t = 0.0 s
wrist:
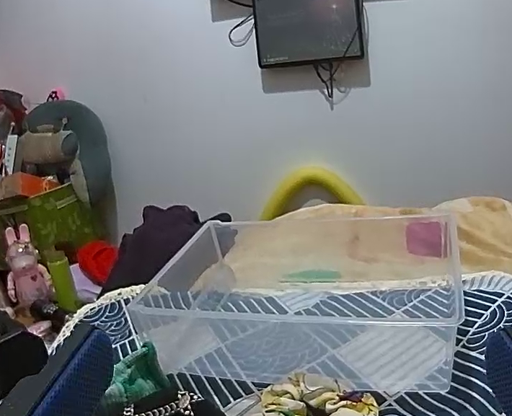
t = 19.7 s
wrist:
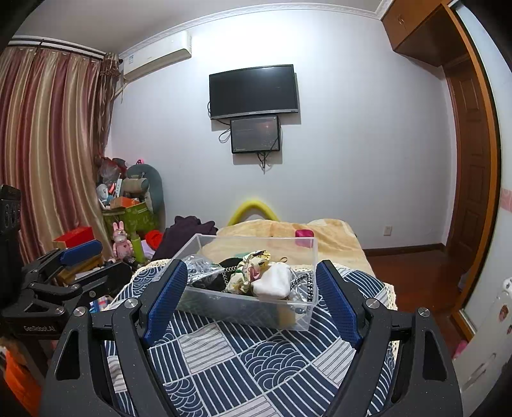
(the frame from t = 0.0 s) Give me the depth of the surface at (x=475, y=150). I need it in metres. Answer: The distance between the lens and the surface at (x=475, y=150) is 1.55 m.
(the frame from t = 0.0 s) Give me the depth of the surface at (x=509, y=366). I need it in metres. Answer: The distance from the camera to the surface at (x=509, y=366) comes out to 0.09 m.
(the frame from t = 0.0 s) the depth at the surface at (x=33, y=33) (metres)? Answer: From where the picture was taken, the surface at (x=33, y=33) is about 1.90 m away.
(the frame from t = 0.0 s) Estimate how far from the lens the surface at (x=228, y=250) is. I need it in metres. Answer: The image puts the surface at (x=228, y=250) at a depth of 0.48 m.
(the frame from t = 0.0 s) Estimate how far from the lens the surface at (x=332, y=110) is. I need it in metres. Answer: Looking through the camera, the surface at (x=332, y=110) is about 1.66 m away.
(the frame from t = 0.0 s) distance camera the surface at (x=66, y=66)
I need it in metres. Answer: Measured from the camera, the surface at (x=66, y=66) is 1.90 m away.
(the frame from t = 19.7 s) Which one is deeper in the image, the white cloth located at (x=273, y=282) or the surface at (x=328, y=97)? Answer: Of the surface at (x=328, y=97) and the white cloth located at (x=273, y=282), the more distant from the viewpoint is the surface at (x=328, y=97).
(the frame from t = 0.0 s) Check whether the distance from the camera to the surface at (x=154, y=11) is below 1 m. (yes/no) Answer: No.
